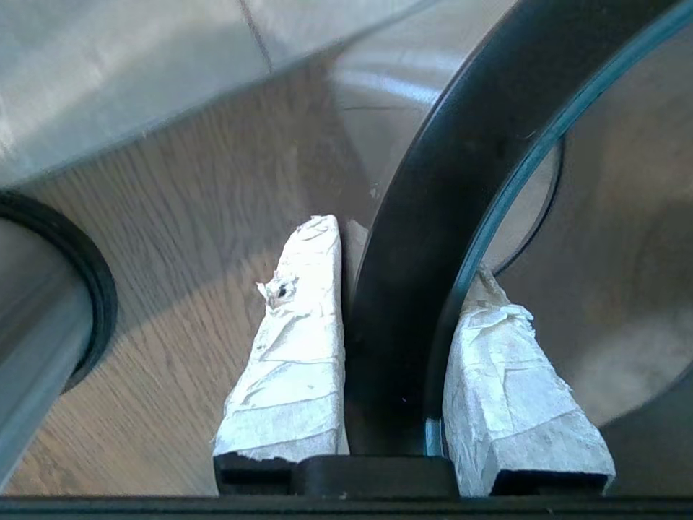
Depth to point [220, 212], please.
20.0 inches
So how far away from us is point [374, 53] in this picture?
20.2 inches
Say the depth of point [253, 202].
20.3 inches
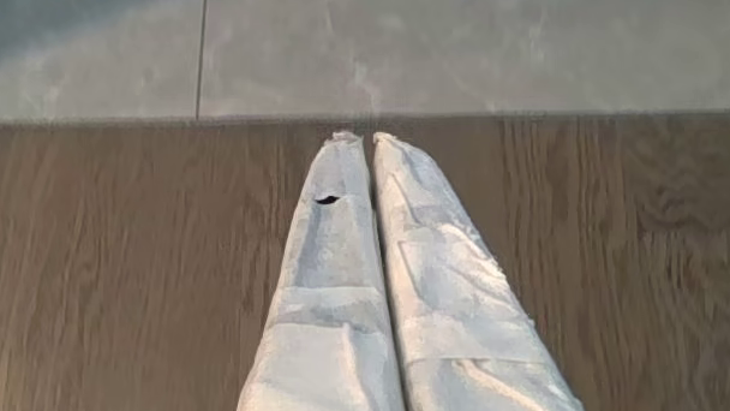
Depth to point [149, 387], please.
27.9 inches
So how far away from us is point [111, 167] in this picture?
31.5 inches
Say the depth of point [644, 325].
30.0 inches
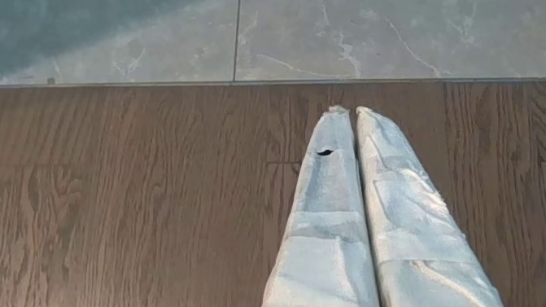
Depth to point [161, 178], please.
30.6 inches
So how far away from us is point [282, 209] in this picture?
28.6 inches
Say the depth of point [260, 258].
28.3 inches
